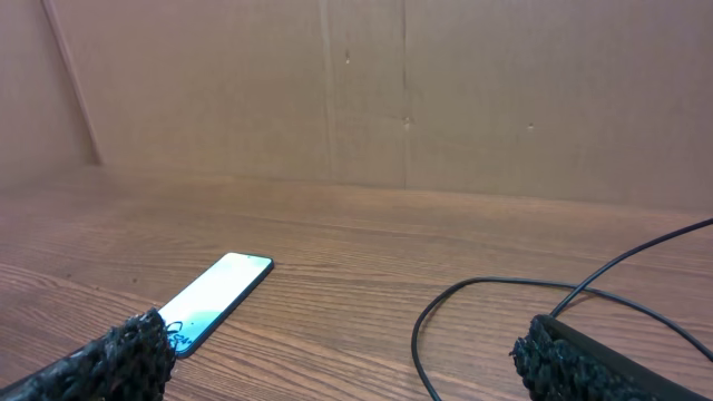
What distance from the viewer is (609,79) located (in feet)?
1.579

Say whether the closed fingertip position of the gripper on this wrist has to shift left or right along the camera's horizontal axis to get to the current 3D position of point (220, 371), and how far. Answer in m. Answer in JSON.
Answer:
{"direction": "left", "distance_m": 0.118}

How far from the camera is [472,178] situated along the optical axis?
0.601 m

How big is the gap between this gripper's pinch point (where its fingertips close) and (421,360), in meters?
0.250

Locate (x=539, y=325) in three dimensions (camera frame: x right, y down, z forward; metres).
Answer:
(0.046, 0.032, 0.089)

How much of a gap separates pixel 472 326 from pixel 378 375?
0.344 ft

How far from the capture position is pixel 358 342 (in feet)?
1.107

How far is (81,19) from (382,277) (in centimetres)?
86.6

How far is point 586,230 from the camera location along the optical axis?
0.479 meters

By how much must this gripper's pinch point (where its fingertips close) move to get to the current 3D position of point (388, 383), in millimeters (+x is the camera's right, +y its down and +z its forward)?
(29, 117, 200)

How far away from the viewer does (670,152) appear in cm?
48.7

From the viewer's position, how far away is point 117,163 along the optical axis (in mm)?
920

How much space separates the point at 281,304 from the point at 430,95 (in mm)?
390

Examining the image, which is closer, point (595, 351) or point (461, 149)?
point (595, 351)

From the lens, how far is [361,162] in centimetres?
66.6

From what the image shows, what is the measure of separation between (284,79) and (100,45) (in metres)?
0.466

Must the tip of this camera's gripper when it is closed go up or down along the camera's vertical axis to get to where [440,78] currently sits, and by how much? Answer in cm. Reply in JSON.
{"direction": "up", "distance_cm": 22.2}

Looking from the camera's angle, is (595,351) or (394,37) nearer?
(595,351)

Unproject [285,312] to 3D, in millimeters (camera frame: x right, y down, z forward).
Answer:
(-72, 121, 384)

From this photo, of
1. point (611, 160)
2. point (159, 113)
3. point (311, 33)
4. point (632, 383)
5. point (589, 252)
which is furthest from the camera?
point (159, 113)

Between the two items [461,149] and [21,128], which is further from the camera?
[21,128]

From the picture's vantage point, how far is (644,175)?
1.667 feet

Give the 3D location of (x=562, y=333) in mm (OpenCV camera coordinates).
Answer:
(47, 30, 81)

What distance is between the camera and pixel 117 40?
2.515 feet

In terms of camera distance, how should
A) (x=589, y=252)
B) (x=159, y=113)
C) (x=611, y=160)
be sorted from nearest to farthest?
(x=589, y=252), (x=611, y=160), (x=159, y=113)

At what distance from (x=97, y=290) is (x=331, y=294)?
29.6 centimetres

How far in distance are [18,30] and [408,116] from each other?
88.4 cm
